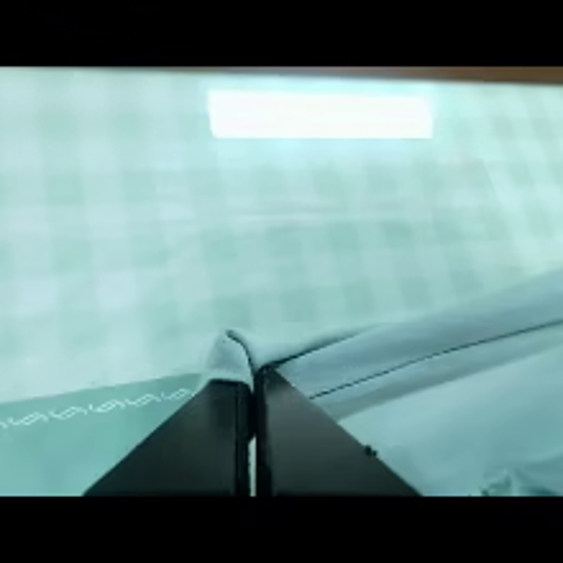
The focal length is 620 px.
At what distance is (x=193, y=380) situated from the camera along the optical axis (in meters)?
0.61

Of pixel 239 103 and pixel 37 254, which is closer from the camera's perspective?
pixel 37 254

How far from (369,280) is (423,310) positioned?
0.247 ft

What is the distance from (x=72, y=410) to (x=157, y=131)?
33.4 centimetres

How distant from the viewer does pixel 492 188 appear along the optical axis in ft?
2.83

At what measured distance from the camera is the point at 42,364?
1.859ft

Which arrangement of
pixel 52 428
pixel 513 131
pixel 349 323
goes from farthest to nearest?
1. pixel 513 131
2. pixel 349 323
3. pixel 52 428

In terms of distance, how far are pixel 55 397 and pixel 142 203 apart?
22.9 cm

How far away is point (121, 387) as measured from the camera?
1.908 feet

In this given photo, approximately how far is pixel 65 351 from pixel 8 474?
0.390 feet

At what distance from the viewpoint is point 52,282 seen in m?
0.60

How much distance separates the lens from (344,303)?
70.9 centimetres

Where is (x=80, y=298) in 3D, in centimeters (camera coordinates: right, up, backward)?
(-19.9, -1.6, -60.3)

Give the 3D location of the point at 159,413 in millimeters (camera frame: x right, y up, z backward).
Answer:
(-117, -127, -587)

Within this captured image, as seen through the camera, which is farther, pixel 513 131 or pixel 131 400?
pixel 513 131

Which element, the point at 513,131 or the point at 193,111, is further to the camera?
the point at 513,131

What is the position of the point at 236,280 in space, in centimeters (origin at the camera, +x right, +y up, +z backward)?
(-4.9, 0.1, -67.2)

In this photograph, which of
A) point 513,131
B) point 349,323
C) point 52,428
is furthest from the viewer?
point 513,131

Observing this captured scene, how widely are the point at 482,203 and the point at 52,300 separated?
1.872 feet

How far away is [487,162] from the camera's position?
2.883 ft

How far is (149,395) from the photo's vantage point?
58.9cm

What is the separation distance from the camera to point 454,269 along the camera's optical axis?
0.79 meters

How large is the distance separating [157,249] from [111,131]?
0.501 feet
